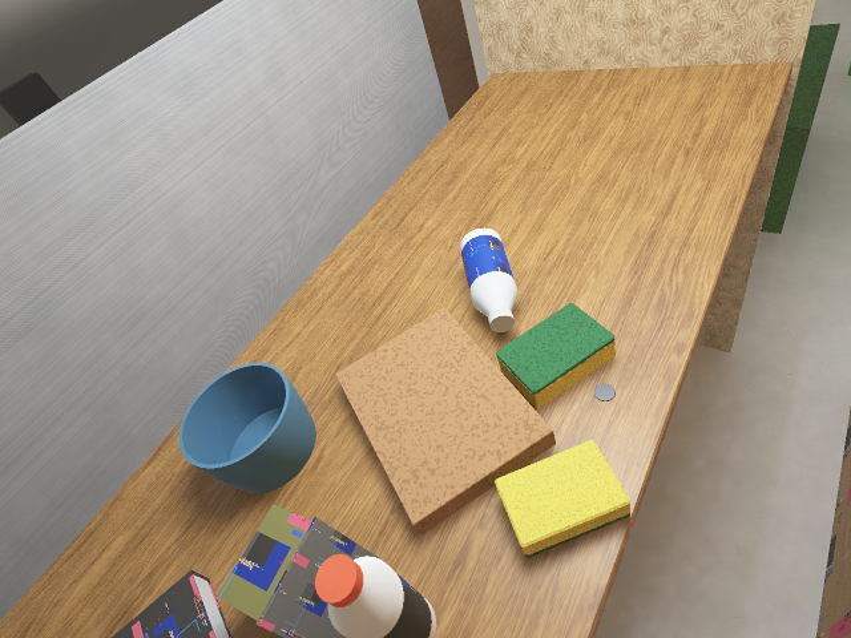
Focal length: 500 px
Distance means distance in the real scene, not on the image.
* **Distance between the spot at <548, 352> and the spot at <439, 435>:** 149 mm
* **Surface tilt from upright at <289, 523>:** 90 degrees
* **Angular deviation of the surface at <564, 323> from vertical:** 90 degrees
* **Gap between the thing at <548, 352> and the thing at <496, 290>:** 27 mm
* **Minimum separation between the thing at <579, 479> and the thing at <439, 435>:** 9 mm
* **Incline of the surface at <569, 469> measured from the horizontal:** 0 degrees
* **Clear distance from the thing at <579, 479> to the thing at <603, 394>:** 63 mm
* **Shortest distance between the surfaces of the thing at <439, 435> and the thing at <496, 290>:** 26 mm
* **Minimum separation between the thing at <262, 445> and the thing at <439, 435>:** 48 mm
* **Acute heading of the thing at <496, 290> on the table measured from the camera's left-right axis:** 84 degrees
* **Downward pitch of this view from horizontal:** 45 degrees
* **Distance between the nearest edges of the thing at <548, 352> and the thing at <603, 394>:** 17 mm
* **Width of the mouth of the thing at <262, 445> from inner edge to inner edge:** 126 mm
